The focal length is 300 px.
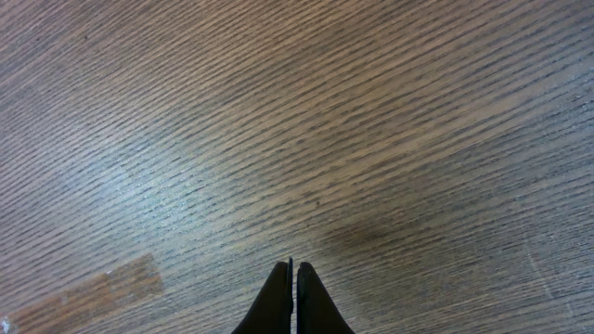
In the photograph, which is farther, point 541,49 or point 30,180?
point 30,180

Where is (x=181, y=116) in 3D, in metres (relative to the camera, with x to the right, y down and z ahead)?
(-0.046, -0.020, 0.123)

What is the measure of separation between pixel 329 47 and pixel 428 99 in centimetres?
4.0

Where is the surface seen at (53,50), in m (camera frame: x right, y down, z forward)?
(-0.107, -0.051, 0.132)

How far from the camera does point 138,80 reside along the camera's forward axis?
0.126 metres

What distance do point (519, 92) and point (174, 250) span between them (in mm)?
143

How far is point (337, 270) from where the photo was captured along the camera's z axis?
114mm

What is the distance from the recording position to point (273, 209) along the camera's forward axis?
0.385ft

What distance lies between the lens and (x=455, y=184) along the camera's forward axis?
106 mm

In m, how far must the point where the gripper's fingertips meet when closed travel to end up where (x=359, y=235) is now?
0.031

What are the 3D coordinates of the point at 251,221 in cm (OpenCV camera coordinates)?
(-1.7, 2.2, 11.9)

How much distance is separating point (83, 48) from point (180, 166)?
0.069 m

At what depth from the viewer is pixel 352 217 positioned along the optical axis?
11.2 centimetres

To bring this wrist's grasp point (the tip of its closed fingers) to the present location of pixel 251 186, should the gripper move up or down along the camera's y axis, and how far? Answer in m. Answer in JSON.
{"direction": "up", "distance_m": 0.027}

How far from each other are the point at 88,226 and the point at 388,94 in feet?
0.454

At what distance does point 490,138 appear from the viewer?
10.3cm

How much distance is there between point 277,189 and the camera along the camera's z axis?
11.7cm

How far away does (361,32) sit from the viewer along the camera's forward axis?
110 millimetres

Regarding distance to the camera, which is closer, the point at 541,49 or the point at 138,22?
the point at 541,49

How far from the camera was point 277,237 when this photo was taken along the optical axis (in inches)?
4.63

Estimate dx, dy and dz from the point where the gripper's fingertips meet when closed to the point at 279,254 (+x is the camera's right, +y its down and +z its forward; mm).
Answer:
(-5, 0, 23)

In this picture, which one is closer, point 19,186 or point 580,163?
point 580,163

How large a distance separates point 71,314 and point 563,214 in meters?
0.202

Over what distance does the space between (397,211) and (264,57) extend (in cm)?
7.7

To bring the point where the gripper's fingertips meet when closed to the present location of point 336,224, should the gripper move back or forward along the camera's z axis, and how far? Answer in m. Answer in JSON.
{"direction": "forward", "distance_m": 0.019}
